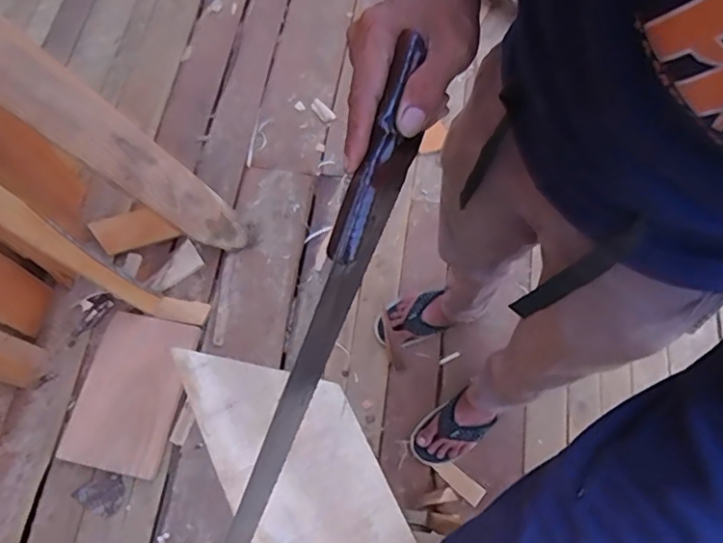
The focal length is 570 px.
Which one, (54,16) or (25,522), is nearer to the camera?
(25,522)

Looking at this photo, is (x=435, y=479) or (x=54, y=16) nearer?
(x=435, y=479)

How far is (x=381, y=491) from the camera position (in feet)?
1.505

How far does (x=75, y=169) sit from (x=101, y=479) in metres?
0.683

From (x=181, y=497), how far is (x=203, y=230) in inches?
21.99

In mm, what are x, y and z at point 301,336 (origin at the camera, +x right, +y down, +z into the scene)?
(-135, 145, 1279)

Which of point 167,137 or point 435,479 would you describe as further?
point 167,137

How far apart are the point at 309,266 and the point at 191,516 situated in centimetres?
58.4

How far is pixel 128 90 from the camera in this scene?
148.6cm

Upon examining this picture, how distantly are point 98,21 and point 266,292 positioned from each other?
919mm

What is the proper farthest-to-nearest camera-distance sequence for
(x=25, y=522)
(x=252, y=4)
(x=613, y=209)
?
1. (x=252, y=4)
2. (x=25, y=522)
3. (x=613, y=209)

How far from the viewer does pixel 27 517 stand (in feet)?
3.792

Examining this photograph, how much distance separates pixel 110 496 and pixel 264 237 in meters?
0.645

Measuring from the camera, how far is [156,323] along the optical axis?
1.263 metres

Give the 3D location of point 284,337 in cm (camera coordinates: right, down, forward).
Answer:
(-17.3, 14.8, 128.8)

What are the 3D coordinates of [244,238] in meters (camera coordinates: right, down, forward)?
(-0.281, -0.079, 1.366)

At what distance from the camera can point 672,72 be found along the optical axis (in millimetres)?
249

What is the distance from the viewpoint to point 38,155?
3.848 feet

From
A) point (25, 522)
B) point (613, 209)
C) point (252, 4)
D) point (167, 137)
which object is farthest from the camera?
point (252, 4)

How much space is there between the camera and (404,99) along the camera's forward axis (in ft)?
1.070

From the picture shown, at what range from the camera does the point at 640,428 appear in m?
0.327

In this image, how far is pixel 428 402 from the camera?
4.083 feet

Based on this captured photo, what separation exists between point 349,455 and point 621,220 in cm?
28.7
